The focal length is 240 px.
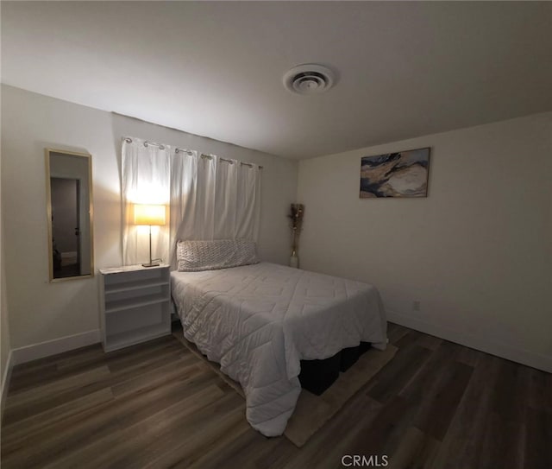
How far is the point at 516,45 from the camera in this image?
1402 millimetres

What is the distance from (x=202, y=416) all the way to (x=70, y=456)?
72cm

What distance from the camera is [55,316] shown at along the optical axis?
2.28 metres

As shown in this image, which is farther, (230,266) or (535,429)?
(230,266)

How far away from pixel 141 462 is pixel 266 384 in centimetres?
78

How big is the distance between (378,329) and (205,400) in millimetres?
1693

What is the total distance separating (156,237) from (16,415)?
175 cm

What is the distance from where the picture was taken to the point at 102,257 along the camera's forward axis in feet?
8.24

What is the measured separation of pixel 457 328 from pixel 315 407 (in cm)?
208

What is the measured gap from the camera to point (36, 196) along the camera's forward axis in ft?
7.03

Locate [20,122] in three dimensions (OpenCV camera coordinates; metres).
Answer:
(-2.21, -0.97, 2.05)

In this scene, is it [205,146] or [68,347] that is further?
[205,146]

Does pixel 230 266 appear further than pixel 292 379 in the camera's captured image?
Yes

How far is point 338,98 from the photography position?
6.86ft

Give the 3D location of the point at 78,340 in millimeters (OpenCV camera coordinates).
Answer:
(-1991, 1067, 2381)

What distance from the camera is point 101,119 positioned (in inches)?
95.5

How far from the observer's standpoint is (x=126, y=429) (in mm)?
1508

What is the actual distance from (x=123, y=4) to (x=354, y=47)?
1.30 m

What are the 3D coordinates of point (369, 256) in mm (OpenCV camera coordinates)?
(1382, 318, 3494)

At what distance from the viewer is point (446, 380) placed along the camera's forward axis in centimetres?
209

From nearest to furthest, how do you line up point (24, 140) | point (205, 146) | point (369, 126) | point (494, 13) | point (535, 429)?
point (494, 13)
point (535, 429)
point (24, 140)
point (369, 126)
point (205, 146)

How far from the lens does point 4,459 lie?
4.27 ft

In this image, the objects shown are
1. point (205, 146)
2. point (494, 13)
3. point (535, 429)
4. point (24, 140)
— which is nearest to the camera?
point (494, 13)
